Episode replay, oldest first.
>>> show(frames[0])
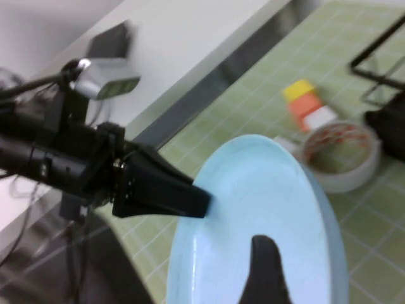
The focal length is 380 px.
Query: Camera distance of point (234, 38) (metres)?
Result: That's 0.730 m.
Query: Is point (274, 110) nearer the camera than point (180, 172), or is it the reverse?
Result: Going with point (180, 172).
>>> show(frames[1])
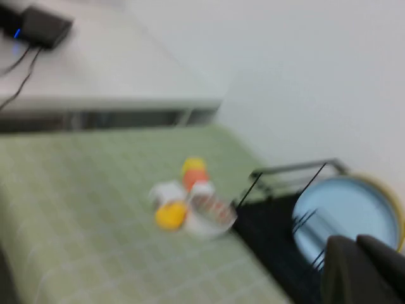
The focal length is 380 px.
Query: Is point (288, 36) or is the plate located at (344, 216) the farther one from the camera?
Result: Point (288, 36) is more distant.
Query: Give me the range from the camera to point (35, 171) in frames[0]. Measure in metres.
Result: It's roughly 0.273 m from the lens.
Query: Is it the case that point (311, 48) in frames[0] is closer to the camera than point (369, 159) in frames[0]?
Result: No
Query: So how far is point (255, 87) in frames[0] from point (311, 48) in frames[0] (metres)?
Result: Somewhere around 0.108 m.
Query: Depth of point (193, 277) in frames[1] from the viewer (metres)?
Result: Depth: 0.558 m.
